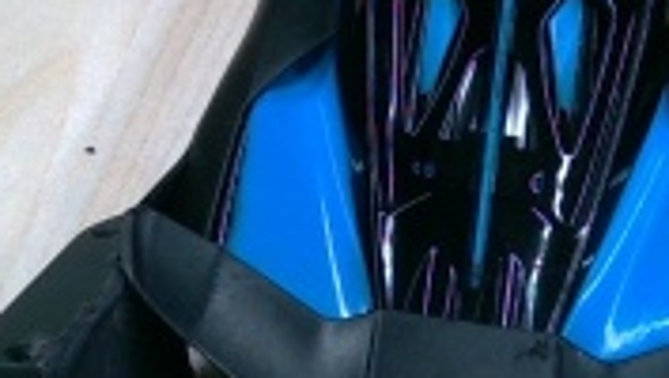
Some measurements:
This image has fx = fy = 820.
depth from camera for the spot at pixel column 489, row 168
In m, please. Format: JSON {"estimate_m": 0.074}
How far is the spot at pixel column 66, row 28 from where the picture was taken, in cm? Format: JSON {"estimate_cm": 14.0}
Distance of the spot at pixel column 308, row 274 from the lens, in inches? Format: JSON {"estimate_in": 2.9}
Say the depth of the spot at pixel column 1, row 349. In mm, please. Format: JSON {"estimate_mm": 66}
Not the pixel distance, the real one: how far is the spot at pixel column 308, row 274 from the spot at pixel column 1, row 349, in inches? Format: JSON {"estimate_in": 1.0}
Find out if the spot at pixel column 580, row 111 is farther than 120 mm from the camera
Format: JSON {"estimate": false}
